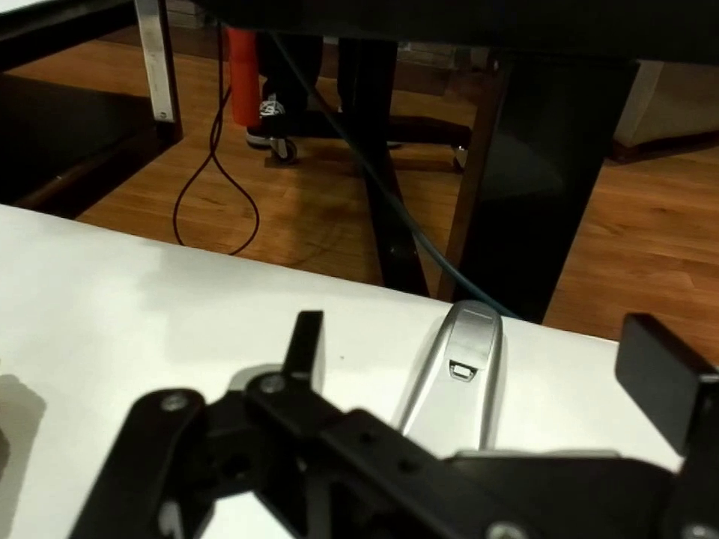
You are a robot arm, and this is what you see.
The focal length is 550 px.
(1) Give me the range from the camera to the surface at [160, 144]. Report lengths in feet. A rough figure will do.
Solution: 5 feet.
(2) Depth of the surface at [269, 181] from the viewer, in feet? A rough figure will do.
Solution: 5 feet.
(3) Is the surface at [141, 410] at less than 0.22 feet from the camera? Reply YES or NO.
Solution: NO.
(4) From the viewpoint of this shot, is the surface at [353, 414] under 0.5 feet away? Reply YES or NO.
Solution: YES.
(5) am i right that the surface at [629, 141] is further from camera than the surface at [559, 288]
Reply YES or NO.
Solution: YES.
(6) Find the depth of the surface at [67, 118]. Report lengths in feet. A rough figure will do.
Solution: 5 feet.
